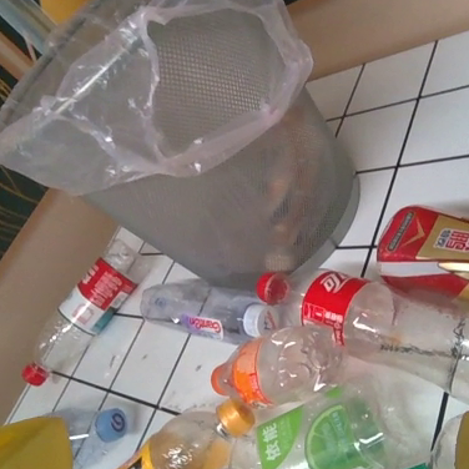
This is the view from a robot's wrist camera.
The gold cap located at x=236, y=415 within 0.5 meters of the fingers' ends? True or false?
true
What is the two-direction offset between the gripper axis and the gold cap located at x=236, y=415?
left 0.015 meters, down 0.221 meters
